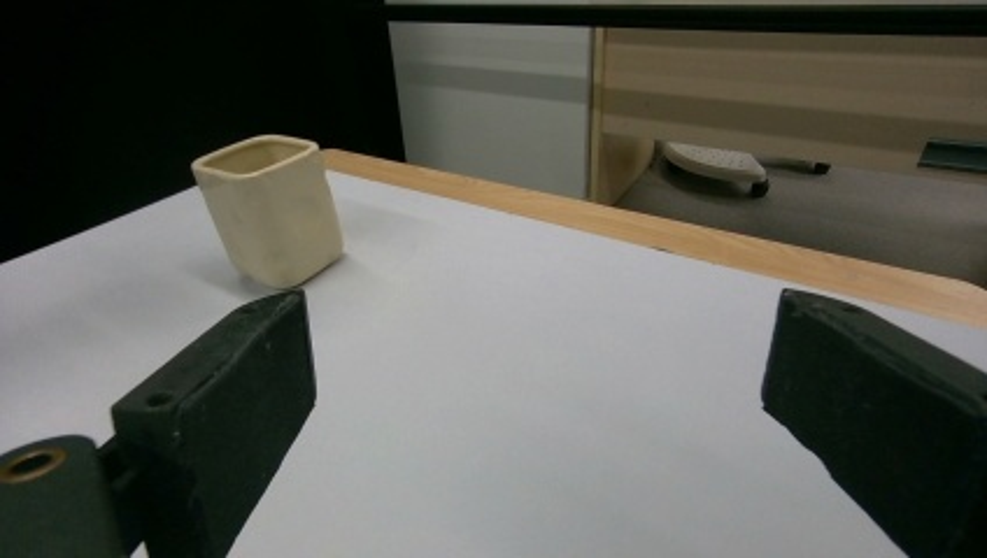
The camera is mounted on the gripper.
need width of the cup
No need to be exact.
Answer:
94 millimeters
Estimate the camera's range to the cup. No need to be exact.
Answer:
367 millimeters
